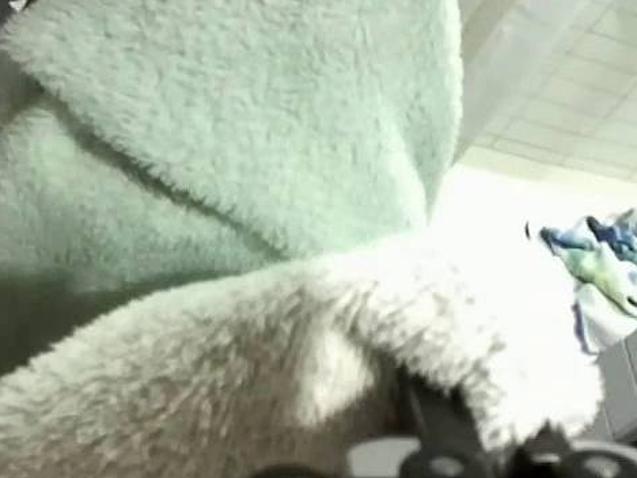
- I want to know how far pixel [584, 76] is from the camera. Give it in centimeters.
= 248.3
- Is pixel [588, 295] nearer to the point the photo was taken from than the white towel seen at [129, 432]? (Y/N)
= N
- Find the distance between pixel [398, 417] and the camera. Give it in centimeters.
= 15.5
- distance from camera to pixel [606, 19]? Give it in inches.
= 91.6
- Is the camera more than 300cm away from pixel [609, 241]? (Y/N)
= N
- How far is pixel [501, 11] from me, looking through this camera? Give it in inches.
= 80.2
